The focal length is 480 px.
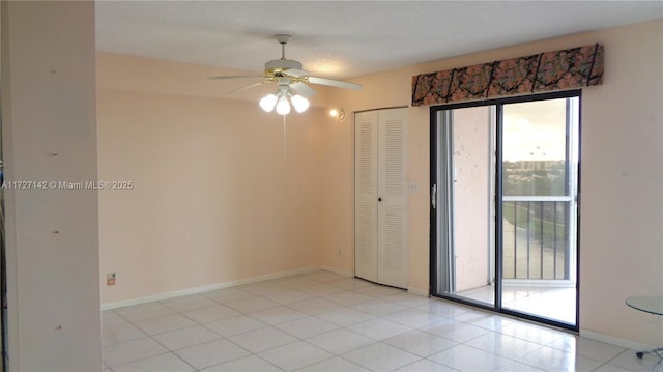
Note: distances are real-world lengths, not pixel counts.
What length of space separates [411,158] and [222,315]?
8.22 ft

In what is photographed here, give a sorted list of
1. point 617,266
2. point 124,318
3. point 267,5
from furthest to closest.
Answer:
point 124,318
point 617,266
point 267,5

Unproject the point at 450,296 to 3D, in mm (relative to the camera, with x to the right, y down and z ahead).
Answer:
(1210, 1131, 4883)

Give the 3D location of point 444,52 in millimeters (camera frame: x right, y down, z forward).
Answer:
(1048, -1235, 4422)

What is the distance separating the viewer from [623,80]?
3.58 metres

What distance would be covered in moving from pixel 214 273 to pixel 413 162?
99.8 inches

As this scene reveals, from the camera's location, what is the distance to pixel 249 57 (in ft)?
15.2

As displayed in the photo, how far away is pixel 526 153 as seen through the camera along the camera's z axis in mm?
4848

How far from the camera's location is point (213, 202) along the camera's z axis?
5.35 meters

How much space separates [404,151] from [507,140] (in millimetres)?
1078

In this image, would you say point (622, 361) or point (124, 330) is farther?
point (124, 330)

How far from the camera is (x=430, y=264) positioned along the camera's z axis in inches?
197

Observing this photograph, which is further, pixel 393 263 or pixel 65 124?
pixel 393 263

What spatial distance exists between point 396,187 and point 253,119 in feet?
6.03

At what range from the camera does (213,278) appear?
5.39 meters

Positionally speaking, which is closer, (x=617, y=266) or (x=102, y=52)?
(x=617, y=266)

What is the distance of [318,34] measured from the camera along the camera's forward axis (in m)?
3.77

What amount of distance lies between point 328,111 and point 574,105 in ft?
9.39

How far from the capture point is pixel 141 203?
4.84 m

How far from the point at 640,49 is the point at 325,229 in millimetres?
3971

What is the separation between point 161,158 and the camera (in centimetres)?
495

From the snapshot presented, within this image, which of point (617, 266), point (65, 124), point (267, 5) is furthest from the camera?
point (617, 266)

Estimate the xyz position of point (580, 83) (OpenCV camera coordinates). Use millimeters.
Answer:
(1925, -793, 3699)
